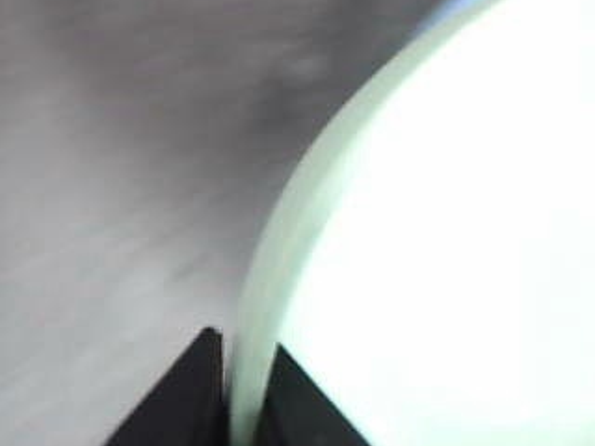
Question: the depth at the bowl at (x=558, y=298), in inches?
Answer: ~7.2 inches

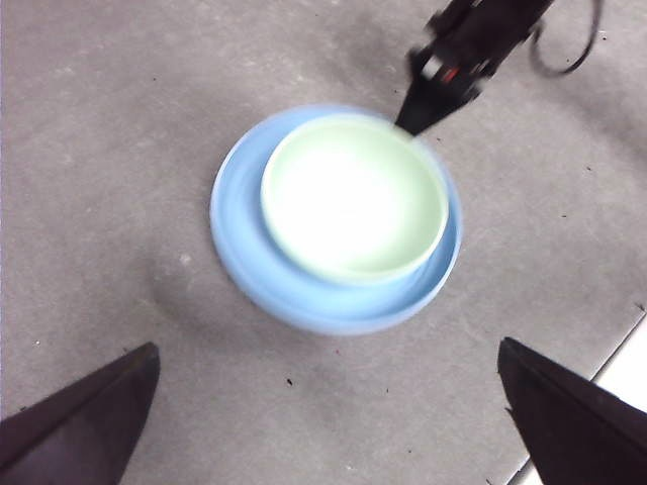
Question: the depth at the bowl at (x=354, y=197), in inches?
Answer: ~14.4 inches

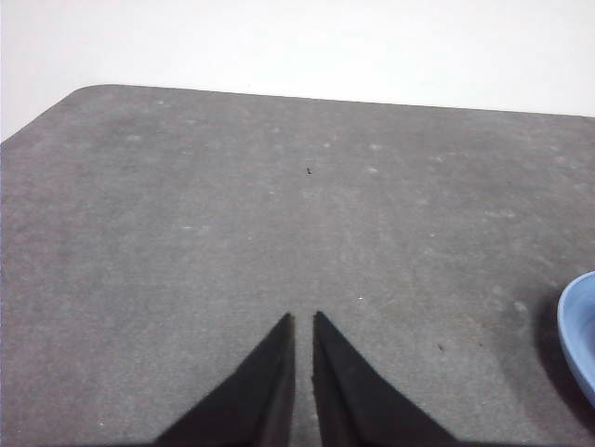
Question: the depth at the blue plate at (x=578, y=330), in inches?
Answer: ~11.7 inches

